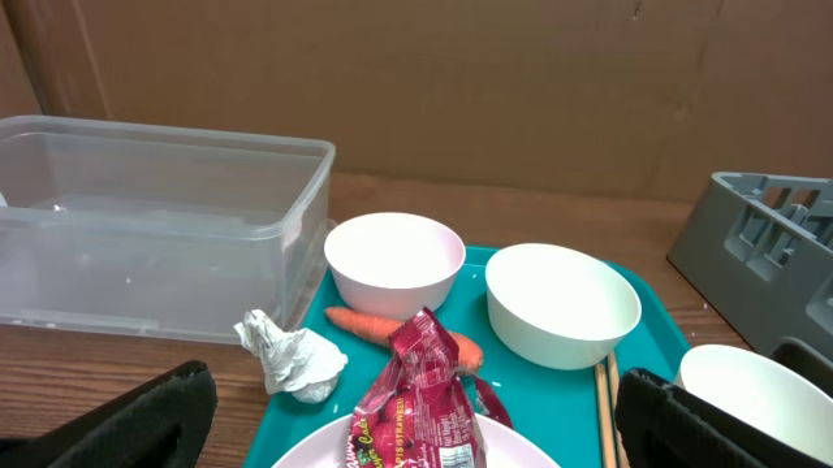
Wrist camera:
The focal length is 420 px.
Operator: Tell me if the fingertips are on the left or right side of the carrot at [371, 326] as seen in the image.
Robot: Right.
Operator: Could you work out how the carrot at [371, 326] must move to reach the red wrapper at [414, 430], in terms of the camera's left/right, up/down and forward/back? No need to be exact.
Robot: Right: 1 inch, then down: 1 inch, then back: 4 inches.
